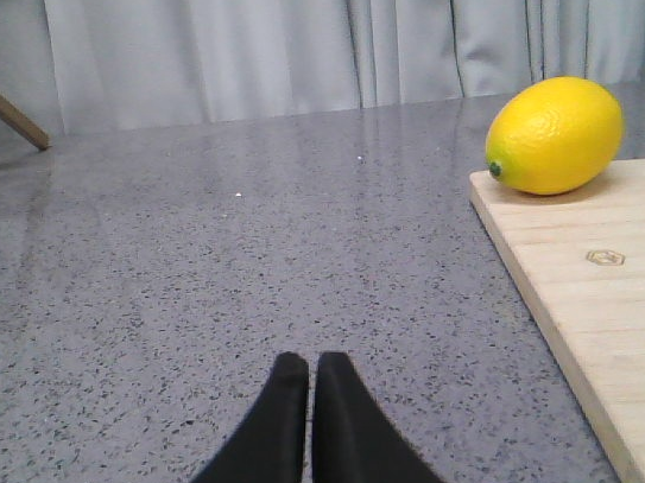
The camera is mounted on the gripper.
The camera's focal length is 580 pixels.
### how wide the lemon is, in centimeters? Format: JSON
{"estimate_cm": 8.0}

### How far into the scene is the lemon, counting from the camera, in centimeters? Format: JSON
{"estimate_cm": 33.4}

